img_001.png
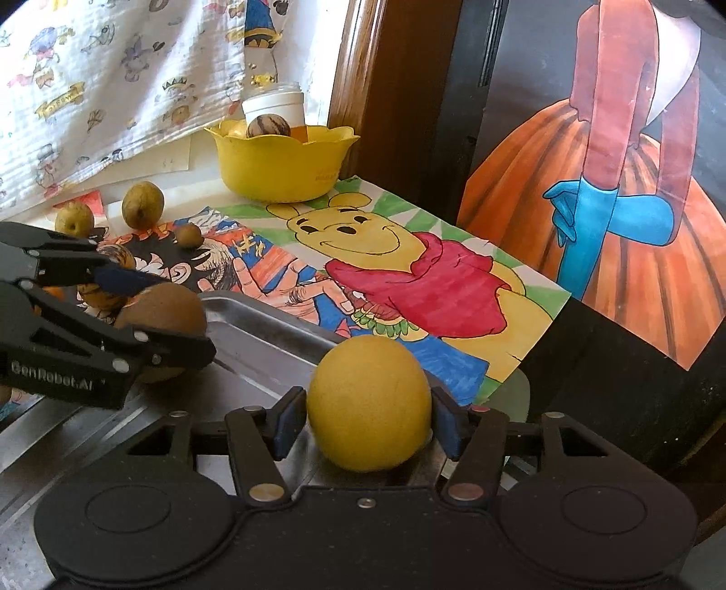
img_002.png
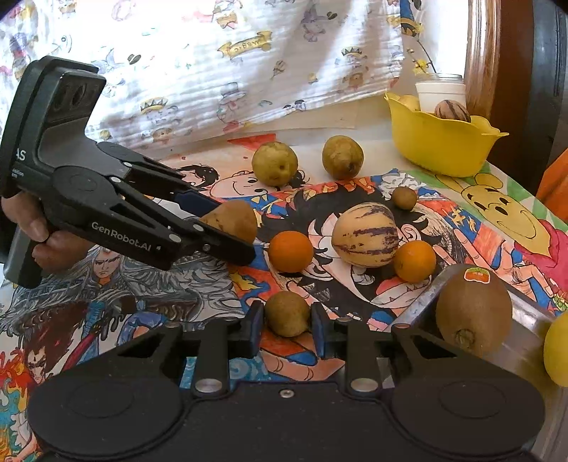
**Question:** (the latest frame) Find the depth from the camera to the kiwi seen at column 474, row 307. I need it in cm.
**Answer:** 12.0

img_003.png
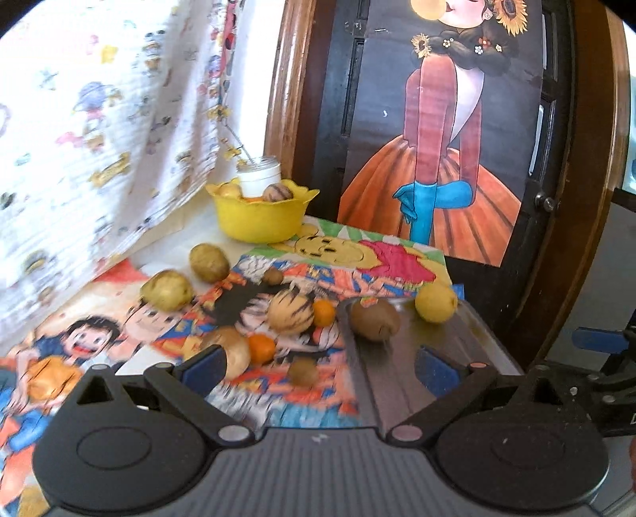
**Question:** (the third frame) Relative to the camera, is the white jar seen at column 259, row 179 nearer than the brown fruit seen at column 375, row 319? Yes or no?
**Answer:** no

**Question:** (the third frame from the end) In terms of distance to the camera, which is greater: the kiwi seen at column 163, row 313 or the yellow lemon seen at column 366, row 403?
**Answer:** kiwi

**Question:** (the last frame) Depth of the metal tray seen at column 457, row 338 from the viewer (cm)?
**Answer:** 35.0

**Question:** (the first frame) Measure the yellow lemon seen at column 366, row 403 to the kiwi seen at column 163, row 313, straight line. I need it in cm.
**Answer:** 11.8

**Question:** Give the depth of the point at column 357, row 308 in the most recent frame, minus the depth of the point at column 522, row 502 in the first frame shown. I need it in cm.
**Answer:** 28.6

